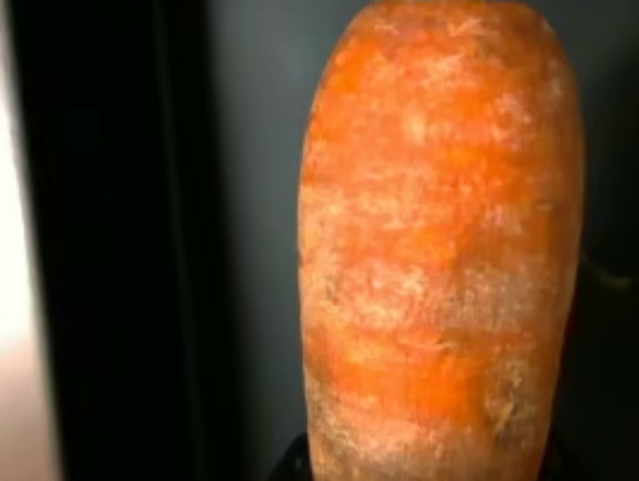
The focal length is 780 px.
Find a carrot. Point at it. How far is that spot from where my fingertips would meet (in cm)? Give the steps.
Where the fingertips would meet: at (406, 472), depth ≈ 9.5 cm
Carrot: at (443, 155), depth ≈ 6.9 cm
Forward = object depth − fingertip depth = 6.9 − 9.5 = -2.6 cm
Right of the fingertips ≈ 0.3 cm
Down from the fingertips ≈ -3.7 cm
Distance = √(forward² + right² + down²) = √((-2.6)² + 0.3² + (-3.7)²) = 4.5 cm
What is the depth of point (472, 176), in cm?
6.9
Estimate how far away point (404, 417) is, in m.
0.071
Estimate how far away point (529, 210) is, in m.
0.071
